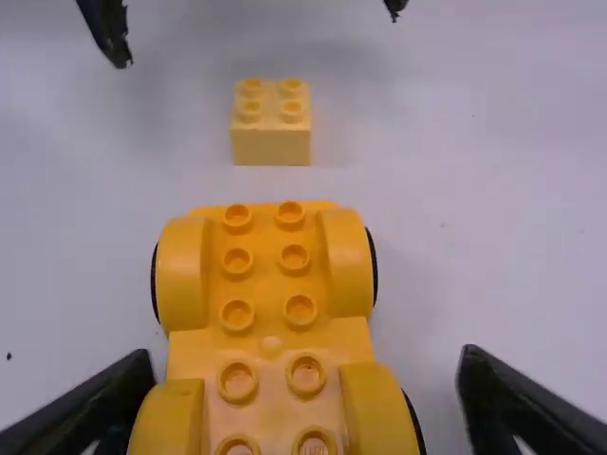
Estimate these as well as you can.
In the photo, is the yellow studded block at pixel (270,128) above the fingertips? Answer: yes
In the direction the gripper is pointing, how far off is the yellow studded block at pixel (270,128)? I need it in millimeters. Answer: 78
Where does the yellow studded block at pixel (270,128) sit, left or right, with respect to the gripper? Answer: left
